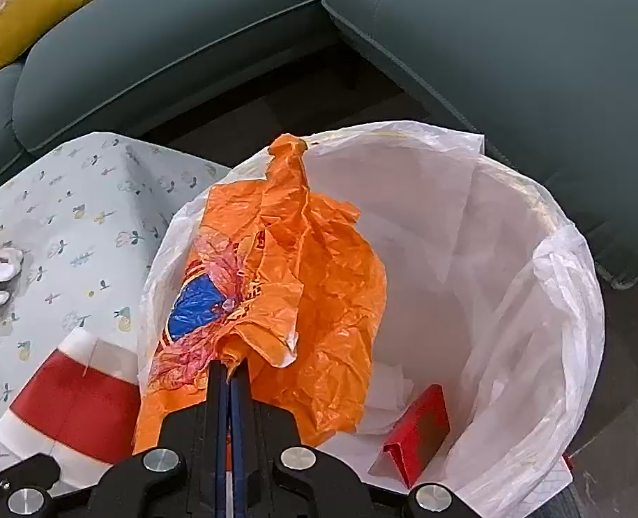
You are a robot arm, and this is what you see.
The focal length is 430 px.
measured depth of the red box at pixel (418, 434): 34 cm
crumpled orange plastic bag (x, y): (282, 274)
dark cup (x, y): not in frame
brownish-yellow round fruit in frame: N
